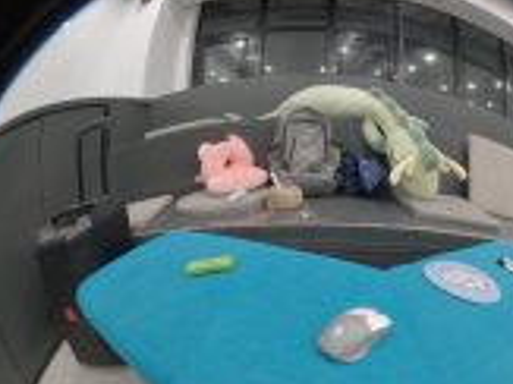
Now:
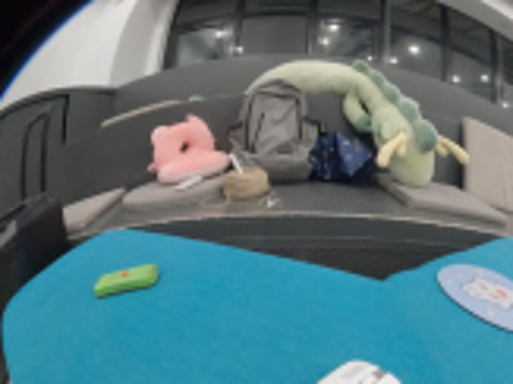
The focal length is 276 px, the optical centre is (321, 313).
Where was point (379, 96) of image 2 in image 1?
[392, 120]
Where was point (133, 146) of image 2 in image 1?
[178, 158]
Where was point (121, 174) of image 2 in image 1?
[166, 182]
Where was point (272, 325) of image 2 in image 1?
[316, 292]
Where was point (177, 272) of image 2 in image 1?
[247, 262]
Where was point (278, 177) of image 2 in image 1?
[310, 192]
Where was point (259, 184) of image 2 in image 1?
[295, 198]
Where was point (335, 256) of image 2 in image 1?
[355, 256]
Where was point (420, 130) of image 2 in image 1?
[424, 152]
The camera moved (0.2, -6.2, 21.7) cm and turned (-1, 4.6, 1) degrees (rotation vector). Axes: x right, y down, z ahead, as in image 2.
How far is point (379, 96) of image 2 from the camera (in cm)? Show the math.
Same point in image 1: (392, 120)
Lens distortion: too large to triangulate
Depth ≈ 81.1 cm
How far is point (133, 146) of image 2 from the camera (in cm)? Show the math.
Same point in image 1: (178, 158)
Lens distortion: too large to triangulate
Depth ≈ 86.1 cm
